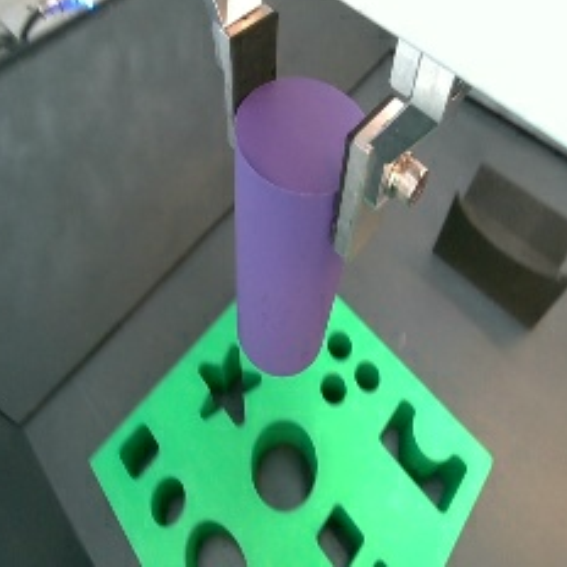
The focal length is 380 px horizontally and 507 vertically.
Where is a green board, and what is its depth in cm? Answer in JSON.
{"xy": [433, 519], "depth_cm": 28.3}
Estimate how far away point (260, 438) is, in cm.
31.8
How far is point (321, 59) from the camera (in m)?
0.543
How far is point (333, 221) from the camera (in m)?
0.138
